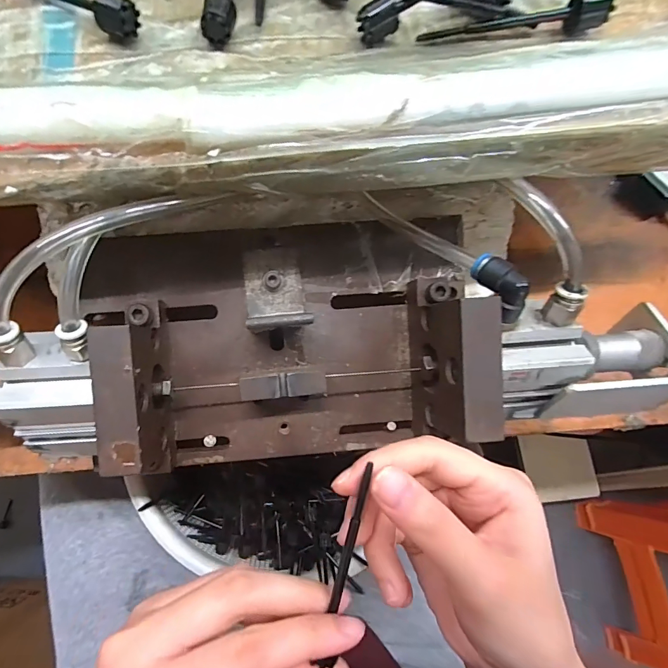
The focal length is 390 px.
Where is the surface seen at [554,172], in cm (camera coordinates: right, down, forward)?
(10.5, -7.7, 21.8)

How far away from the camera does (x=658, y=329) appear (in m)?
0.256

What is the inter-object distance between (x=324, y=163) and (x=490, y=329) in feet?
0.357

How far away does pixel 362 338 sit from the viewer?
262 mm

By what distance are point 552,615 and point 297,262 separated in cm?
21.1

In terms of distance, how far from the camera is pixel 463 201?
0.290 meters

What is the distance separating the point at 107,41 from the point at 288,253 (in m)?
0.133

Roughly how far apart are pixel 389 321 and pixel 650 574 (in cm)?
99.6

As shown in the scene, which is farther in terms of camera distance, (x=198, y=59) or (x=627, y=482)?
(x=627, y=482)

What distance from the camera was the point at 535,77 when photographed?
19.3cm

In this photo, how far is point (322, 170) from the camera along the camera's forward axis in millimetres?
186

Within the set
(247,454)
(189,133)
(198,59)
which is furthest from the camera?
(247,454)

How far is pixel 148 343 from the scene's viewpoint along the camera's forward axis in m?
0.199

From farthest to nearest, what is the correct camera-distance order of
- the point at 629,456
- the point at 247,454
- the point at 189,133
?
the point at 629,456 > the point at 247,454 > the point at 189,133

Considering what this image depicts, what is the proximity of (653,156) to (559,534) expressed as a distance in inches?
45.00

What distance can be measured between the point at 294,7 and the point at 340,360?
186 millimetres

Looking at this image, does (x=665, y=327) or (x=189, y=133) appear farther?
(x=665, y=327)

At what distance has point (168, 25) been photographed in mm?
196

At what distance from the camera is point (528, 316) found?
0.734 feet

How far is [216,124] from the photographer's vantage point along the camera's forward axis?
0.164 m

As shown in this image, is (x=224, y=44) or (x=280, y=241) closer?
(x=224, y=44)

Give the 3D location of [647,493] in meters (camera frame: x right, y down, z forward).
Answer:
(0.906, 0.479, 1.243)

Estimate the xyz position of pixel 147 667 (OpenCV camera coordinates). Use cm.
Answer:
(-6.5, 11.6, 11.9)
